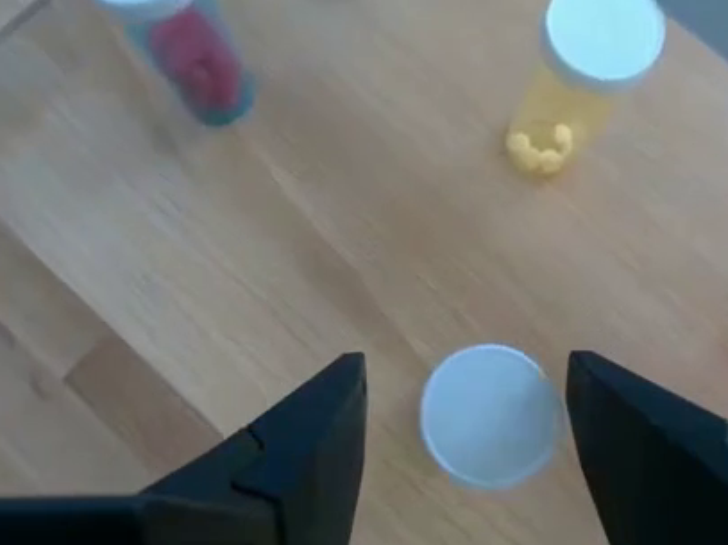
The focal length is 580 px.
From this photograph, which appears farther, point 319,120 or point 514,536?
point 319,120

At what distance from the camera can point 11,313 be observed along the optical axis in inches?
13.12

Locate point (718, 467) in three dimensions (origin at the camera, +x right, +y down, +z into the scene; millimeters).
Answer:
(39, 21, 59)

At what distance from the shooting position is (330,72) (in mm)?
191

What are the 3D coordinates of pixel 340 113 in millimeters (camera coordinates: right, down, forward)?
(-7, -51, 188)

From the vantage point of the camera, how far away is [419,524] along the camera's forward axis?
16.0 centimetres

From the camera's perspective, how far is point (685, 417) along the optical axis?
7.3 cm

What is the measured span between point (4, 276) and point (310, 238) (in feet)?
0.791

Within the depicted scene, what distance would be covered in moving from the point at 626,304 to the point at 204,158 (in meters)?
0.139

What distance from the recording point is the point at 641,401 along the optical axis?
0.078 m

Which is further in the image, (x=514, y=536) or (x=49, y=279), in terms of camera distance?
(x=49, y=279)

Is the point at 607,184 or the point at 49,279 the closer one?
the point at 607,184

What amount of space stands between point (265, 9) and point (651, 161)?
137 mm

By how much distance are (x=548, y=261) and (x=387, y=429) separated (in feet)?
0.234

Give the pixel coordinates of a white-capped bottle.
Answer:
(490,413)

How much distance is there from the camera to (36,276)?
0.337 metres

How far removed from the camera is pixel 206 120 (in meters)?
0.186

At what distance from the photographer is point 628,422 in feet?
0.252
